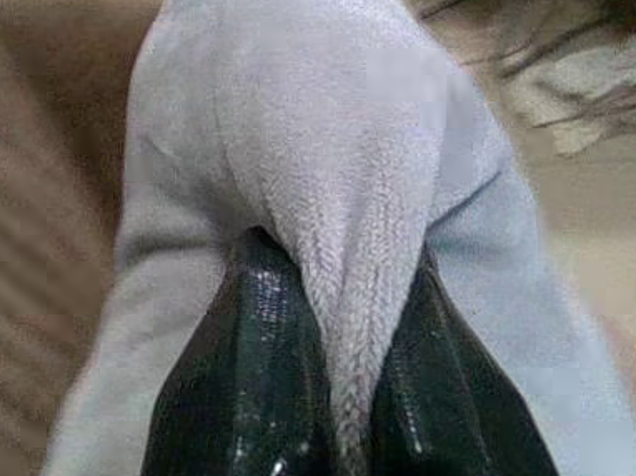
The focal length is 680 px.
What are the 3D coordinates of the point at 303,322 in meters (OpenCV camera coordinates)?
(-0.002, 0.008, 0.068)

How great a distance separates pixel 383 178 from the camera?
0.079 meters

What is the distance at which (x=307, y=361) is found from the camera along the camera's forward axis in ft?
0.213

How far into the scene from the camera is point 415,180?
8.2 cm

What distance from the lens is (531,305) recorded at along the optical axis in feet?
0.397

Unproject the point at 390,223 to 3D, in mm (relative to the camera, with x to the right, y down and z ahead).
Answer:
(8, -2, 75)

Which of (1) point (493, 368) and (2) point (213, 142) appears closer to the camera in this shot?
(1) point (493, 368)

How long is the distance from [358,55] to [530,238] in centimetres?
5.0

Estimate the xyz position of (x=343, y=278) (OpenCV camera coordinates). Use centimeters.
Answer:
(0.3, 0.4, 7.1)

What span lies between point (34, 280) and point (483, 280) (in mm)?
443

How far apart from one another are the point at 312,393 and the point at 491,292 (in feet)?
0.185

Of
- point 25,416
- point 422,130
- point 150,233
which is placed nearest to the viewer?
point 422,130

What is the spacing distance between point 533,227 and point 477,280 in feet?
0.089

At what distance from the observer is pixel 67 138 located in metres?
0.521

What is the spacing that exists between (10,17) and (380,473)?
21.07 inches

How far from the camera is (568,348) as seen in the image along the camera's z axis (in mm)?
122

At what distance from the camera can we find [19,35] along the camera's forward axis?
1.630 feet

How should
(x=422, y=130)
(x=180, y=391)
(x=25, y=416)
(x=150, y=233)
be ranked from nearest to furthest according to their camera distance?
(x=180, y=391)
(x=422, y=130)
(x=150, y=233)
(x=25, y=416)

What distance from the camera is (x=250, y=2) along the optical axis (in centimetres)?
12.1

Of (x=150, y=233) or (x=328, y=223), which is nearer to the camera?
(x=328, y=223)

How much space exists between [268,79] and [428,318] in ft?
0.144

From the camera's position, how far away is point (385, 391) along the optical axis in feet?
0.211

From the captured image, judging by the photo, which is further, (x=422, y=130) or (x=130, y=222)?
(x=130, y=222)
